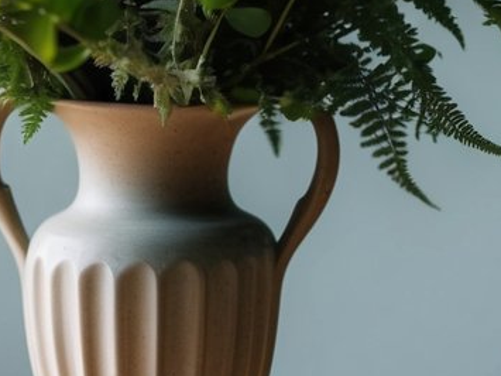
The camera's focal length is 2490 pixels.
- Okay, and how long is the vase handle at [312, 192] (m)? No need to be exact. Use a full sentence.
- The longest side of the vase handle at [312, 192] is approximately 0.09 metres.
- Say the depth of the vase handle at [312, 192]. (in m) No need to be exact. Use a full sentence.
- The scene depth at the vase handle at [312, 192] is 1.22 metres.
